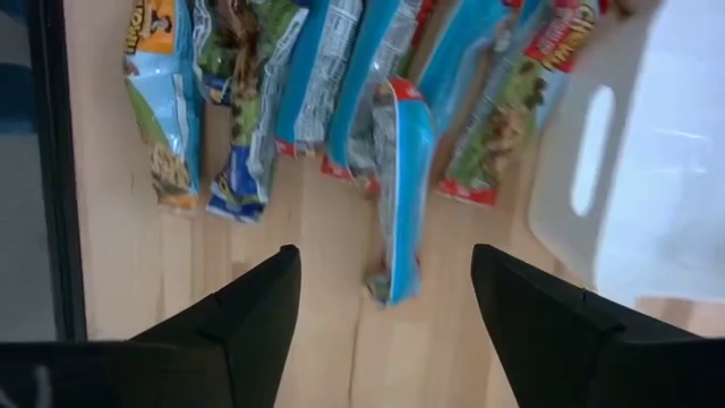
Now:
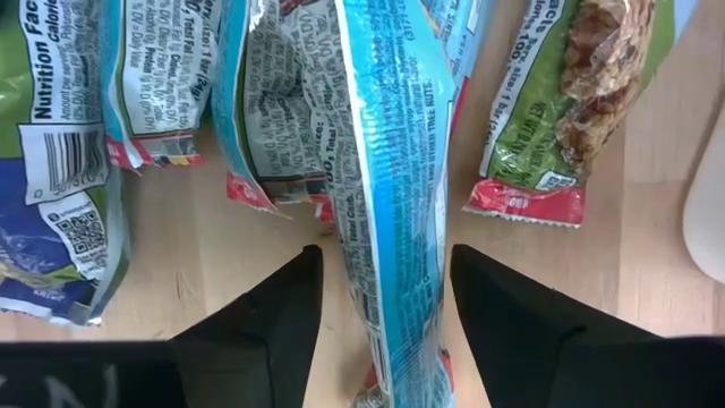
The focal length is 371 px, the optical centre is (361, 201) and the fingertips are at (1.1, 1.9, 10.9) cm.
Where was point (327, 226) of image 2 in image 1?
[371, 193]
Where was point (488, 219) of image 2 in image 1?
[449, 199]
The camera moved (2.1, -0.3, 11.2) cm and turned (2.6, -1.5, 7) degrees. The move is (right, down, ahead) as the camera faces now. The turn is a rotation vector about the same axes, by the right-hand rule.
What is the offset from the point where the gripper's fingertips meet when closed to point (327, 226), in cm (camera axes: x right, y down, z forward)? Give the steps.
Same point in image 1: (371, 193)
Lens distortion: small
Without the rotation = (371, 193) rotated by (-2.6, 1.5, -7) degrees = (381, 208)
Shift in x = 381 - 327 = 54 px
Pixels from centre = 381 - 361 = 20 px
Depth = (focal length · move right - pixels from centre · move ahead) / shift = (371 · 2.1 - 20 · 11.2) / 54 = (779.1 - 224) / 54 = 555.1 / 54 = 10.3 cm
Right of the camera = (x - centre x) · depth / focal length = (327 - 361) · 10.3 / 371 = -0.9 cm
Down from the camera = (y - centre y) · depth / focal length = (226 - 201) · 10.3 / 371 = 0.7 cm
Offset = (right, down, depth) - fingertips = (-0.9, 0.7, 10.3) - (1.1, 1.9, 10.9) = (-2.0, -1.2, -0.6) cm
Between the fingers? maybe
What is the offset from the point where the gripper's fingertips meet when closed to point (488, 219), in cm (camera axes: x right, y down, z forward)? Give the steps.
Same point in image 1: (449, 199)
Lens distortion: small
Without the rotation = (449, 199) rotated by (-2.6, 1.5, -7) degrees = (459, 204)
Shift in x = 459 - 488 = -29 px
Pixels from centre = 459 - 361 = 98 px
Depth = (focal length · move right - pixels from centre · move ahead) / shift = (371 · 2.1 - 98 · 11.2) / (-29) = (779.1 - 1097.6) / (-29) = -318.5 / (-29) = 11.0 cm
Right of the camera = (x - centre x) · depth / focal length = (488 - 361) · 11.0 / 371 = 3.8 cm
Down from the camera = (y - centre y) · depth / focal length = (219 - 201) · 11.0 / 371 = 0.5 cm
Offset = (right, down, depth) - fingertips = (3.8, 0.5, 11.0) - (1.1, 1.9, 10.9) = (2.7, -1.4, 0.1) cm
Between the fingers? maybe
